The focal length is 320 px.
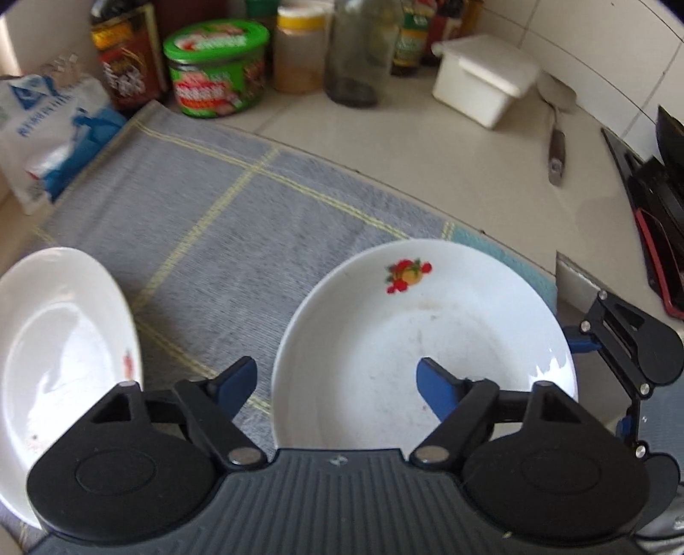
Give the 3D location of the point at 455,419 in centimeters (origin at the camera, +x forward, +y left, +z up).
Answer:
(7.2, -2.9, -3.4)

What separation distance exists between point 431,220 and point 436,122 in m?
0.150

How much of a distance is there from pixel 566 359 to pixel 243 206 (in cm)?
24.0

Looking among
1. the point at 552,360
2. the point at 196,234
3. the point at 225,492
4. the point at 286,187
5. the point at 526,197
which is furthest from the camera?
the point at 526,197

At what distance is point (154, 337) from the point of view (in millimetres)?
166

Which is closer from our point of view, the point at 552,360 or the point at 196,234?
the point at 552,360

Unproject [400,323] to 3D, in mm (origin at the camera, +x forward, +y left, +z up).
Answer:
(181, -35, -23)

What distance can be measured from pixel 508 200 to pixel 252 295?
0.236m

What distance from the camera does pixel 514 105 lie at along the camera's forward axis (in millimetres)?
368

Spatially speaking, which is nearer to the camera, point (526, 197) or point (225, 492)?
point (225, 492)

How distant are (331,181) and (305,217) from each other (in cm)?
4.1

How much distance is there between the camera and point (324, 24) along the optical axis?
23.5cm

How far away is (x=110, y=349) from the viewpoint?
5.65 inches

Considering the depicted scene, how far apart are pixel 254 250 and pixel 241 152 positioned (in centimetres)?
10.1

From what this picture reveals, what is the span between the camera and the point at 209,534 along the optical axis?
0.036 m

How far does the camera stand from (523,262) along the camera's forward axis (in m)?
0.224

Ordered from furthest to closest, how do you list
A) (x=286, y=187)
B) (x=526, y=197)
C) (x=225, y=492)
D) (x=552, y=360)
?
(x=526, y=197) → (x=286, y=187) → (x=552, y=360) → (x=225, y=492)

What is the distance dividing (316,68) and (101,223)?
25.5 cm

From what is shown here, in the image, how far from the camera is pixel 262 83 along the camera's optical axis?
0.895 feet

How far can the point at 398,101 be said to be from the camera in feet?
1.024

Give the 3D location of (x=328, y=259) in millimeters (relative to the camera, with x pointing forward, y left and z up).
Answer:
(202, 7, 15)

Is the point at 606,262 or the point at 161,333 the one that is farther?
the point at 606,262

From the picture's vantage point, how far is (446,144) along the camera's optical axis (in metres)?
0.284
